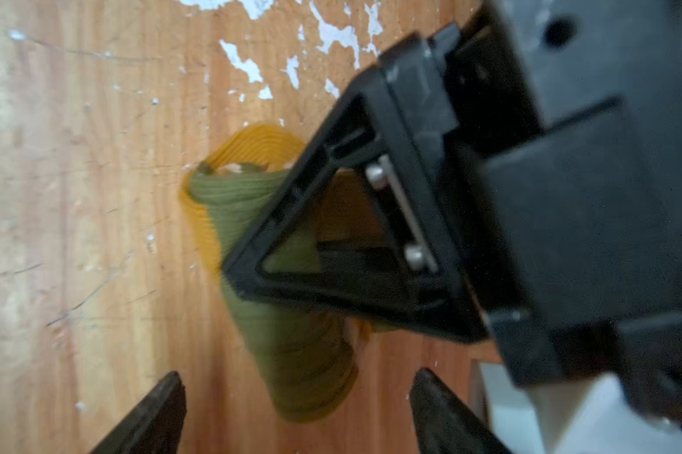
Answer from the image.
How far is the rolled olive sock located at x=289, y=349 from my fingertips (centimetres)? Answer in JSON.

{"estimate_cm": 1.3}

